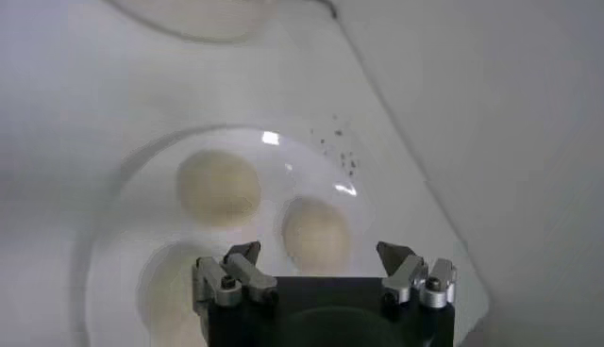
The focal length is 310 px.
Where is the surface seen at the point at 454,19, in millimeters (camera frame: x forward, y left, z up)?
(476, -228, 242)

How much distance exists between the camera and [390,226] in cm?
46.2

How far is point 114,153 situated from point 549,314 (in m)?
0.590

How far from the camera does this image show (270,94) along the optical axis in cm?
45.9

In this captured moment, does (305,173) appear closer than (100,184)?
No

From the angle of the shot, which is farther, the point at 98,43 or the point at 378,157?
the point at 378,157

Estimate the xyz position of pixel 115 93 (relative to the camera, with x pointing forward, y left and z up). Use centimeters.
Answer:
(34.1, 20.9, 9.2)

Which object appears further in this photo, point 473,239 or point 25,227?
point 473,239

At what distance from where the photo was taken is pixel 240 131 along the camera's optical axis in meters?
0.368

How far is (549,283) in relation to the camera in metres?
0.429

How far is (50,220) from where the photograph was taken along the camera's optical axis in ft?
0.858

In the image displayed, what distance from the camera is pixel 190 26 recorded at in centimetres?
43.1

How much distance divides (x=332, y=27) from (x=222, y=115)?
1.176 feet

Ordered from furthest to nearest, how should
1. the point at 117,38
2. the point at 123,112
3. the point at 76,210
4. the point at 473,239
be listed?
1. the point at 473,239
2. the point at 117,38
3. the point at 123,112
4. the point at 76,210

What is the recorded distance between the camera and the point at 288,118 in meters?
0.456

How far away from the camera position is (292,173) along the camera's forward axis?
396mm

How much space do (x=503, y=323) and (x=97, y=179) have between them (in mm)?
591

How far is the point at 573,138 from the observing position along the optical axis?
0.384m

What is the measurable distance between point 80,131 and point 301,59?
349mm

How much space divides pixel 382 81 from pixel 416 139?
131mm

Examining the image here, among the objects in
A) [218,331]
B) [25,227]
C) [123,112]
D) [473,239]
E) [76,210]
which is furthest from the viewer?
[473,239]

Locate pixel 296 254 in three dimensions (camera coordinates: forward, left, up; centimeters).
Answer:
(35.5, 1.0, -8.7)

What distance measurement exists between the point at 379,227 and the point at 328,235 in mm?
100
